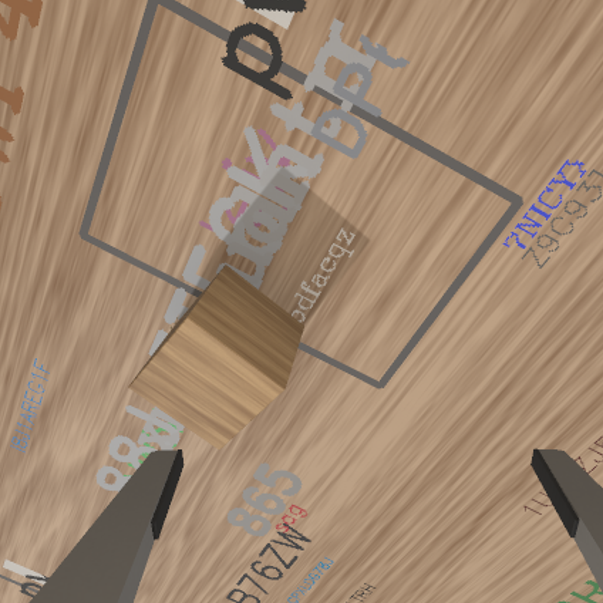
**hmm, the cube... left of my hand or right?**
left

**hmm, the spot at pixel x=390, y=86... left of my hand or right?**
right

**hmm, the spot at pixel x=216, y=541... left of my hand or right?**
left

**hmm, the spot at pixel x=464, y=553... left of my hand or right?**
right

